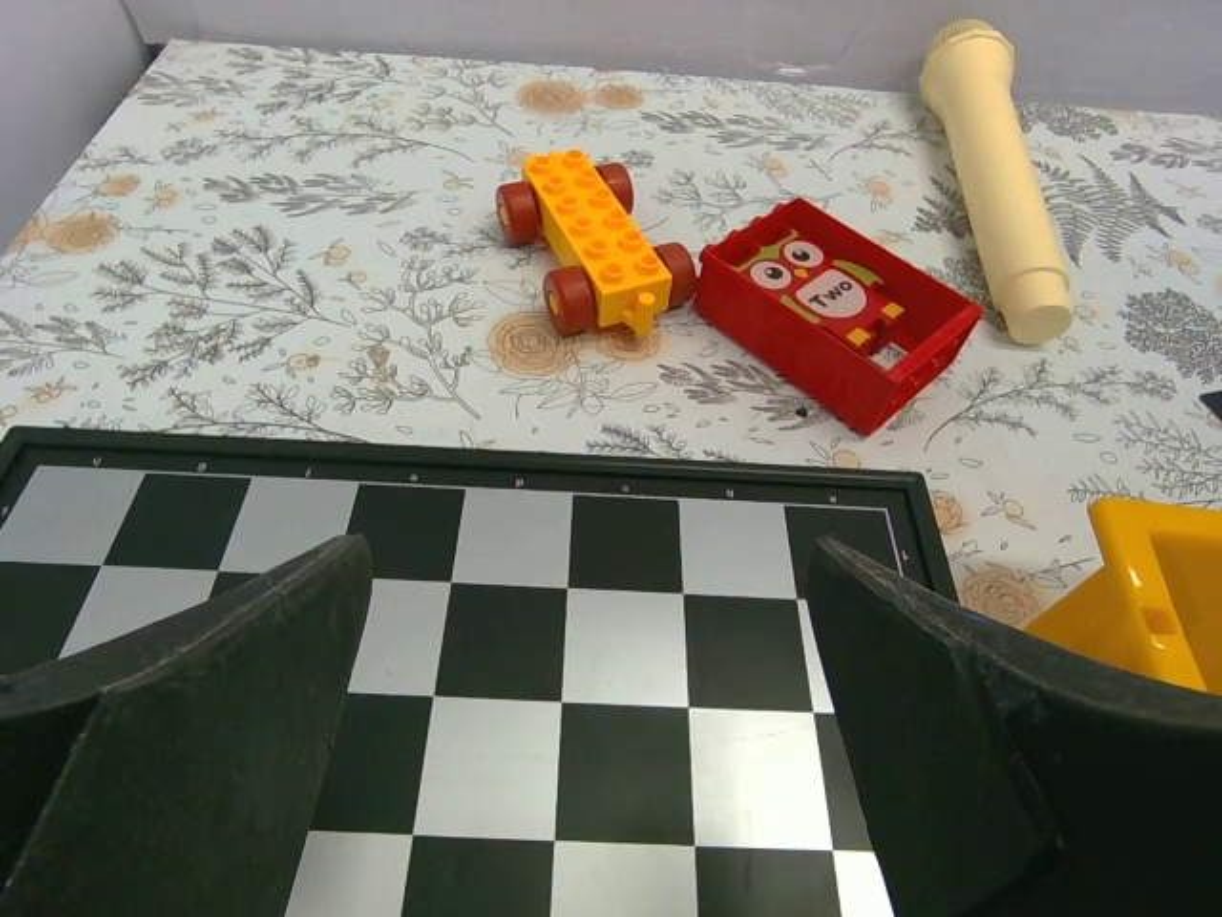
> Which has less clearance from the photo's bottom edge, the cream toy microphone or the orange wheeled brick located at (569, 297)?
The orange wheeled brick
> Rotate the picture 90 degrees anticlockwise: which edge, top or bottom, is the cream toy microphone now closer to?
Top
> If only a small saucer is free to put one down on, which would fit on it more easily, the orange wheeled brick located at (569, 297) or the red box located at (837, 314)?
The orange wheeled brick
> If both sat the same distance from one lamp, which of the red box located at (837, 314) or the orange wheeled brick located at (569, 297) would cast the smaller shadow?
The orange wheeled brick
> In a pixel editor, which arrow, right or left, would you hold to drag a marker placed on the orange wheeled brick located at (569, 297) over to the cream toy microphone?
Right
